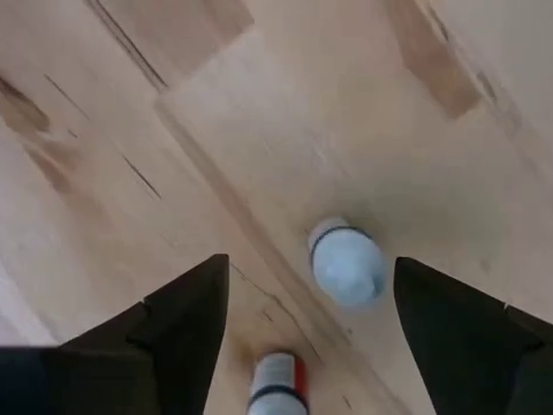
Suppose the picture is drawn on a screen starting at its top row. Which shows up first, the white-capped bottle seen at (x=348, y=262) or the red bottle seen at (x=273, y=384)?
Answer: the white-capped bottle
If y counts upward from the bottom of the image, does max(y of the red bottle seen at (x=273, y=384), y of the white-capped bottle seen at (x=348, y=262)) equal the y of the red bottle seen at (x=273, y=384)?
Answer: no
